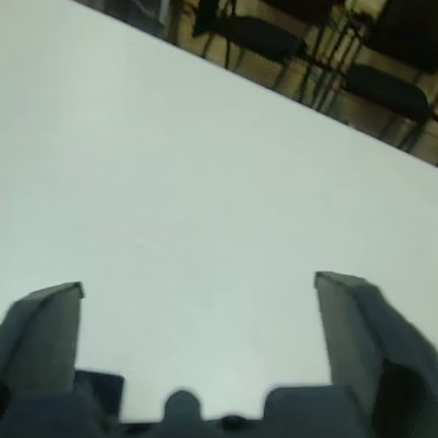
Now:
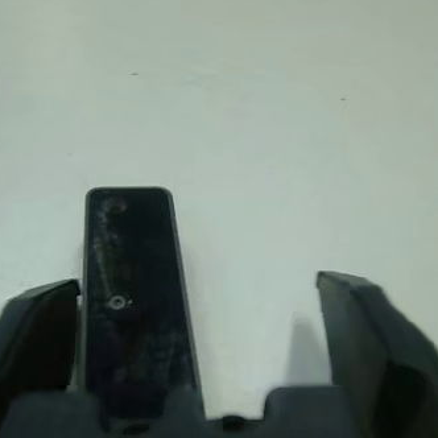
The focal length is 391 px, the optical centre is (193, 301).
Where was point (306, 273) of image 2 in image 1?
out of view
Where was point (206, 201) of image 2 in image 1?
[157, 373]
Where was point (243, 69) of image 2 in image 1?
[216, 254]
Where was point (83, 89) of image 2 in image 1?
[92, 254]
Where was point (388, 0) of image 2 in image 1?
[349, 199]
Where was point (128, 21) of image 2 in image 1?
[141, 192]
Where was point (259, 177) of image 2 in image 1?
[200, 358]
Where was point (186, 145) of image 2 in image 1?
[155, 320]
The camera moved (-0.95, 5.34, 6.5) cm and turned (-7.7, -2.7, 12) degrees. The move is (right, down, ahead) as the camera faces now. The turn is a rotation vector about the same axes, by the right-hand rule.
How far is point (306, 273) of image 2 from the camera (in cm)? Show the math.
Match in image 1: out of view, so can't triangulate
Estimated depth ~ 14.0 cm
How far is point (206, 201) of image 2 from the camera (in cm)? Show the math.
Match in image 1: (157, 373)
Lens distortion: small
Without the rotation = (157, 373) rotated by (7.7, 2.7, -12) degrees = (186, 324)
Shift in y = 324 - 201 = 123 px
Pixels from centre = 324 - 301 = 23 px
Depth = (focal length * move down - pixels from centre * move ahead) / shift = (391 * 5.34 - 23 * 6.5) / 123 = (2087.94 - 149.5) / 123 = 1938.44 / 123 = 15.8 cm
